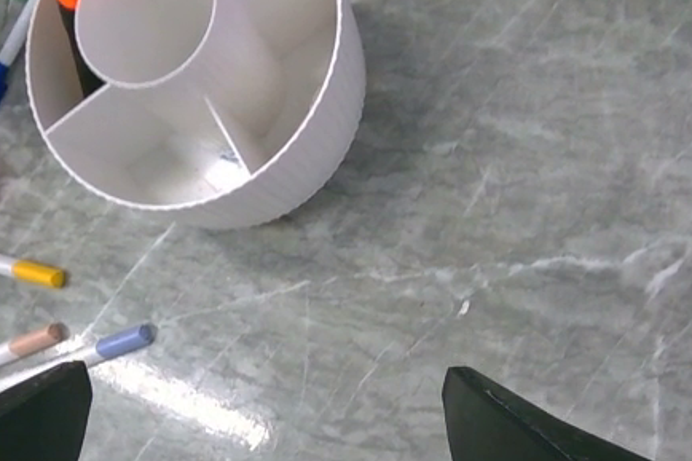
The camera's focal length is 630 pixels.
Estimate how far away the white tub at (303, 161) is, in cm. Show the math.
Actual span ≈ 15.5 cm
Opposite edges: (26, 75), (364, 75)
Span in pixels = 364 - 26 = 338 px
Depth = focal length × actual span / span in pixels = 630 × 15.5 / 338 = 28.9 cm
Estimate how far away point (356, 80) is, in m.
0.28
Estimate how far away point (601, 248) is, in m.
0.30
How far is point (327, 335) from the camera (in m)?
0.34
